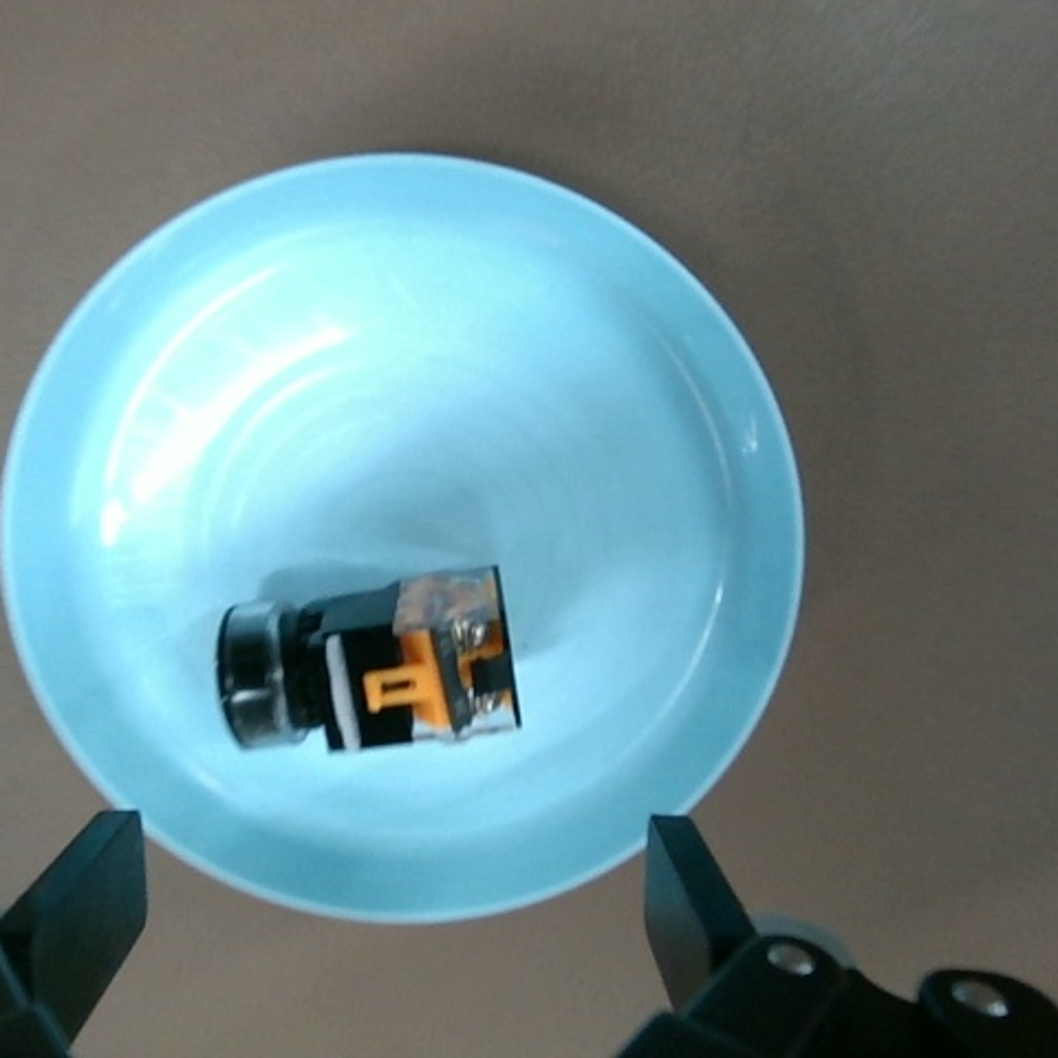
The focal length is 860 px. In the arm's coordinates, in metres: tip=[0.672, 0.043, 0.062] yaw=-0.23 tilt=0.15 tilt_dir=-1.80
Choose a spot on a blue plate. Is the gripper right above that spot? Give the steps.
Blue plate: pixel (662, 375)
Where the gripper would land: (408, 714)
Offset right in the picture ≈ 0.061 m
Offset up in the picture ≈ 0.087 m
Picture right, in the arm's axes = (cos(yaw), sin(yaw)) = (cos(-0.23), sin(-0.23)) = (0.974, -0.228)
Picture up, in the arm's axes = (-sin(yaw), cos(yaw)) = (0.228, 0.974)
Move = offset right · picture right + offset up · picture up = 0.061 · (0.974, -0.228) + 0.087 · (0.228, 0.974) = (0.079, 0.071) m
Goal = tip + move = (0.672, 0.043) + (0.079, 0.071) = (0.751, 0.114) m
Distance to move = √(0.079² + 0.071²) = 0.106 m
Lined up (within 0.02 m)? 0.106 ≥ 0.02, so no
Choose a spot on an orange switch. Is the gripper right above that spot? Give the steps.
Orange switch: pixel (371, 682)
Where the gripper would land: (408, 714)
Offset right in the picture ≈ -0.006 m
Offset up in the picture ≈ 0.025 m
Picture right, in the arm's axes = (cos(yaw), sin(yaw)) = (cos(-0.23), sin(-0.23)) = (0.974, -0.228)
Picture up, in the arm's axes = (-sin(yaw), cos(yaw)) = (0.228, 0.974)
Move = offset right · picture right + offset up · picture up = -0.006 · (0.974, -0.228) + 0.025 · (0.228, 0.974) = (0.000, 0.026) m
Goal = tip + move = (0.672, 0.043) + (0.000, 0.026) = (0.672, 0.069) m
Distance to move = √(0.000² + 0.026²) = 0.026 m
Lined up (within 0.02 m)? 0.026 ≥ 0.02, so no
